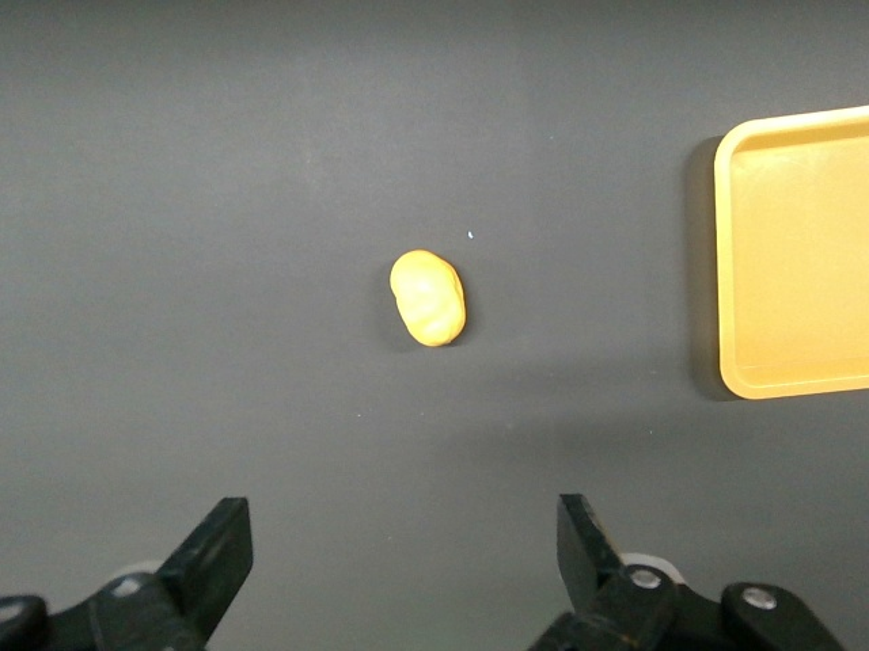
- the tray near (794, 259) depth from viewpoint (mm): 511
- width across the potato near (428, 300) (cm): 6.6
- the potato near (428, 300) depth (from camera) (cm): 48.0
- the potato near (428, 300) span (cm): 9.5
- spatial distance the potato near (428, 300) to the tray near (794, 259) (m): 0.362
